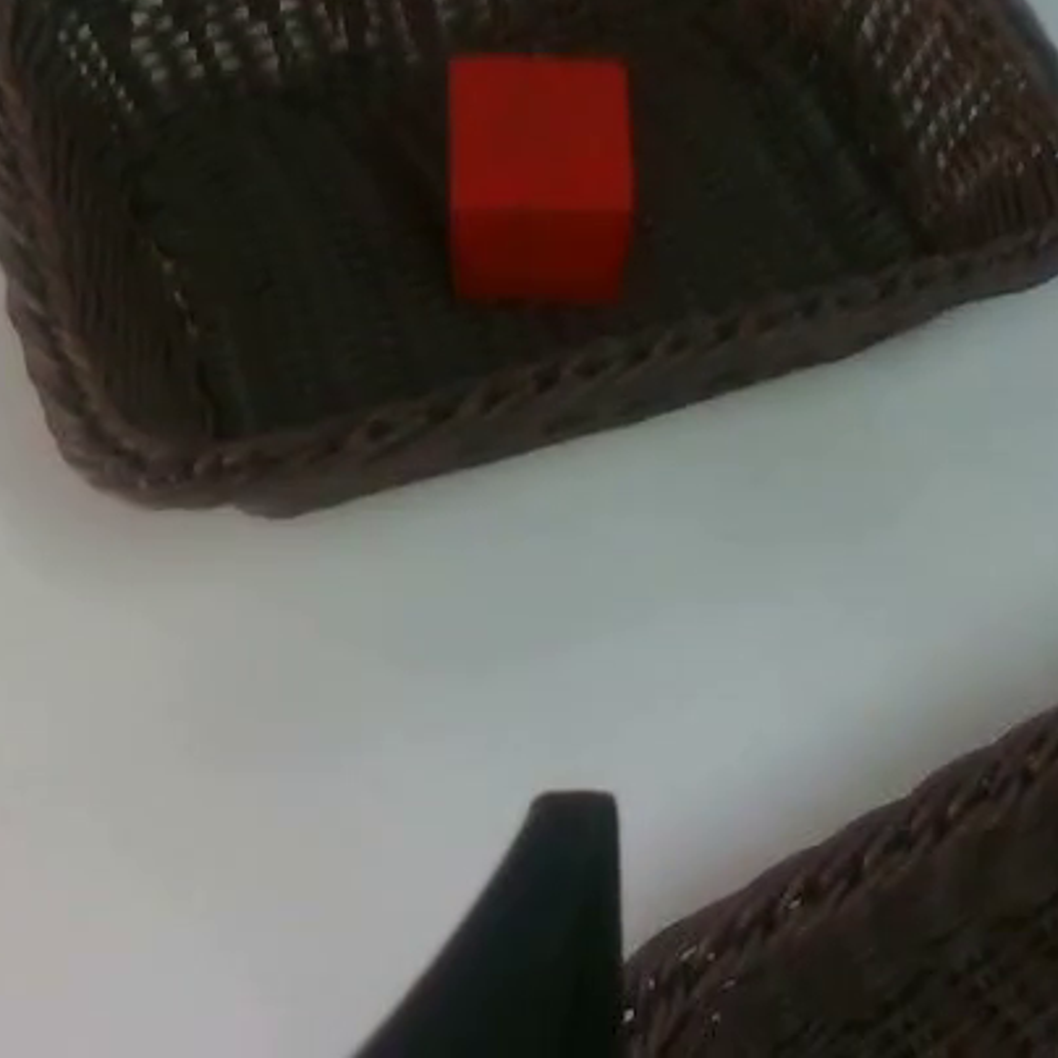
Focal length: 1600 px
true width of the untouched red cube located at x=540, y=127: 0.05m
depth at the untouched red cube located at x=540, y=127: 0.44m
